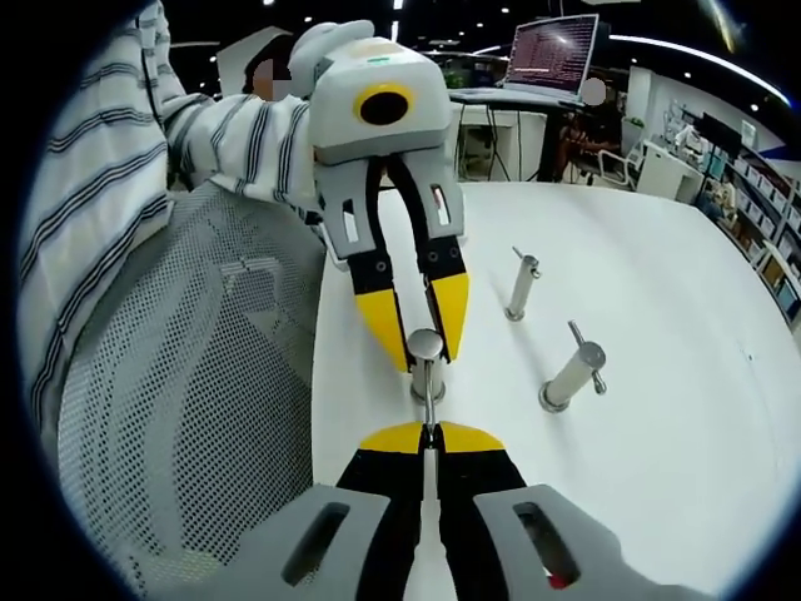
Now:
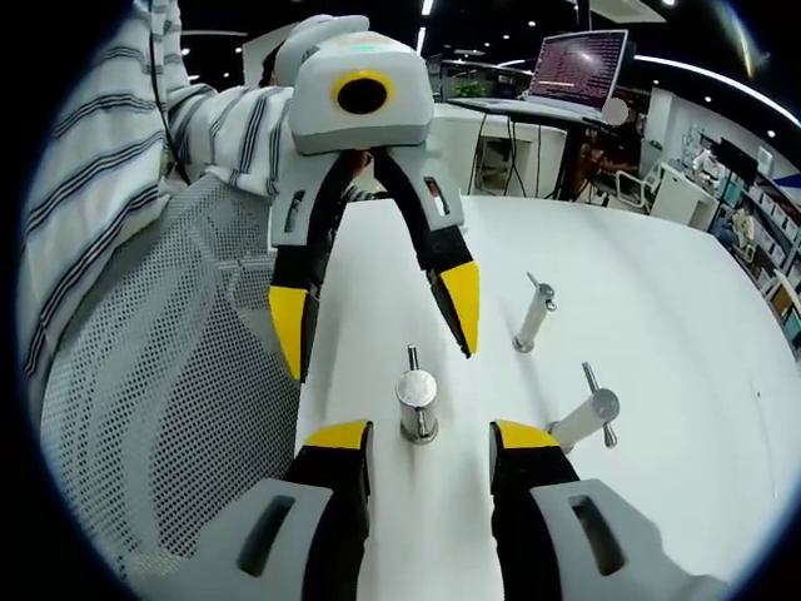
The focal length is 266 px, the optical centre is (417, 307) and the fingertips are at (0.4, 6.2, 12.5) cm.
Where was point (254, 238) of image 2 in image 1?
[254, 239]
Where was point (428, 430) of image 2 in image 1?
[436, 392]
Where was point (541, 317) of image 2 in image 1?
[528, 286]
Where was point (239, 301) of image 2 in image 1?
[246, 299]
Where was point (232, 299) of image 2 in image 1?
[239, 298]
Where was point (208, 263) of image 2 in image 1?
[214, 265]
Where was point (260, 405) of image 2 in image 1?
[271, 396]
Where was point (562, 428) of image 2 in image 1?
[557, 384]
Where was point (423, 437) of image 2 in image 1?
[431, 399]
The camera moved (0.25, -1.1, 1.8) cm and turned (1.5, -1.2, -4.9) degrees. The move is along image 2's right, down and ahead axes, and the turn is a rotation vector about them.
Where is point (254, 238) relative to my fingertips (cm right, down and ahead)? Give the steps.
Same point in image 1: (254, 239)
Lens distortion: noticeable, but triangulation still works here
With the camera's turn undone = (254, 239) rotated by (-1.5, 1.2, 4.9) degrees = (269, 234)
Parallax in x = 269 - 254 = 15 px
Pixels from centre = 269 - 417 = -148 px
Depth = (focal length * move right - pixels from centre * move ahead) / parallax = (266 * 0.25 - (-148) * 1.8) / 15 = (66.5 - (-266.4)) / 15 = 332.9 / 15 = 22.2 cm
Right of the camera: about -16.2 cm
Down from the camera: about -6.8 cm
From the fingertips = (right, down, depth) - fingertips = (-16.2, -6.8, 22.2) - (0.4, 6.2, 12.5) = (-16.6, -13.0, 9.7) cm
Between the fingers? no
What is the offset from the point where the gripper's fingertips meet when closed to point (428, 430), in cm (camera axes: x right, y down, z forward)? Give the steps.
Same point in image 1: (436, 392)
Lens distortion: too large to triangulate
Depth: about 14.0 cm
Right of the camera: about 0.6 cm
Down from the camera: about 7.0 cm
From the fingertips = (right, down, depth) - fingertips = (0.6, 7.0, 14.0) - (0.4, 6.2, 12.5) = (0.2, 0.8, 1.5) cm
Between the fingers? maybe
